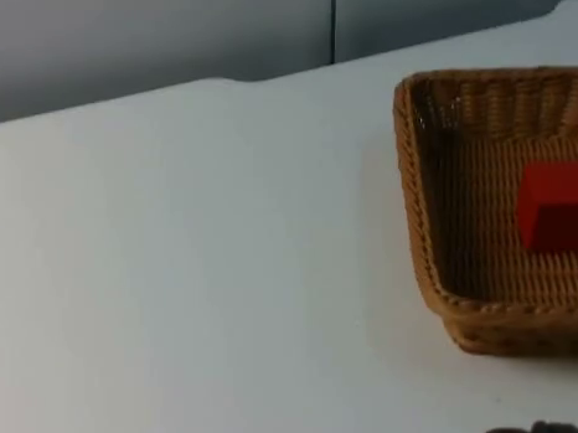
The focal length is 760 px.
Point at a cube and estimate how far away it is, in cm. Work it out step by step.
Pixel: (563, 206)
Edges: (561, 162), (564, 251)
Span in the image = √((564 − 561)² + (251 − 162)²) = 89 px
Real span ≈ 6.7 cm
Distance = focal length × real span / span in the image = 760 × 6.7 / 89 = 57.2 cm
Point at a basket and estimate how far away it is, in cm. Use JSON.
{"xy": [414, 204], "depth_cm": 56.1}
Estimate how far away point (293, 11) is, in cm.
84.3
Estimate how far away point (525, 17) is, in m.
0.92
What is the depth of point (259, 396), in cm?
51.9
